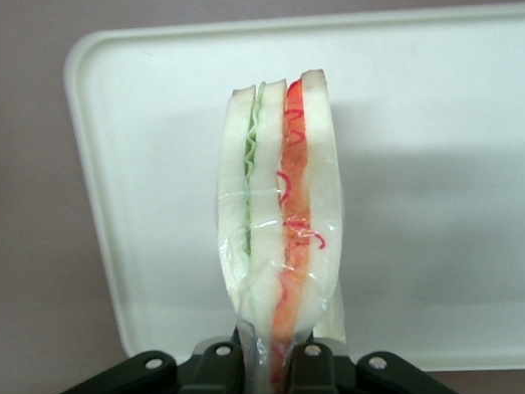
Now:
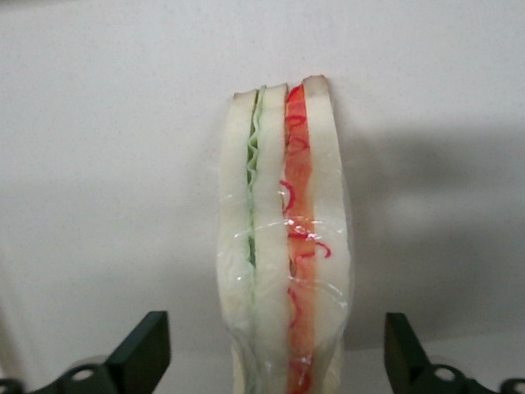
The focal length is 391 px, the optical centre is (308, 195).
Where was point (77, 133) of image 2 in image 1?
[206, 134]
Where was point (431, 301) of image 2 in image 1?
[449, 276]
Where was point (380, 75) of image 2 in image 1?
[432, 113]
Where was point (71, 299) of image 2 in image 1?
[178, 258]
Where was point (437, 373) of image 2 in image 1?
on the gripper
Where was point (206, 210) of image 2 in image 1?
hidden
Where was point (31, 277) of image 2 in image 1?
[149, 239]
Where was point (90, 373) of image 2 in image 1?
on the gripper
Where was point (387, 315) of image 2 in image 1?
on the gripper
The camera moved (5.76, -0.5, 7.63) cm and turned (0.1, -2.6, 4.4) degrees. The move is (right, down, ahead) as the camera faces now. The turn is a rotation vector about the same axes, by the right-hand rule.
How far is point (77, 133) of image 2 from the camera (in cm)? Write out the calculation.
In image 1: (206, 134)
Lens distortion: small
Corrected for the turn = (206, 134) rotated by (-0.1, 2.6, -4.4) degrees = (220, 143)
Disparity in x = 220 - 77 = 143 px
Pixels from centre = 220 - 308 = -88 px
Depth = (focal length × move right - pixels from centre × move ahead) / disparity = (391 × 5.76 - (-88) × 7.63) / 143 = (2252.16 - (-671.44)) / 143 = 2923.6 / 143 = 20.4 cm
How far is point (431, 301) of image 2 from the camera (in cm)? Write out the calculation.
In image 1: (449, 276)
Lens distortion: small
Corrected for the turn = (449, 276) rotated by (-0.1, 2.6, -4.4) degrees = (475, 266)
Disparity in x = 475 - 431 = 44 px
Pixels from centre = 475 - 308 = 167 px
Depth = (focal length × move right - pixels from centre × move ahead) / disparity = (391 × 5.76 - 167 × 7.63) / 44 = (2252.16 - 1274.21) / 44 = 977.95 / 44 = 22.2 cm
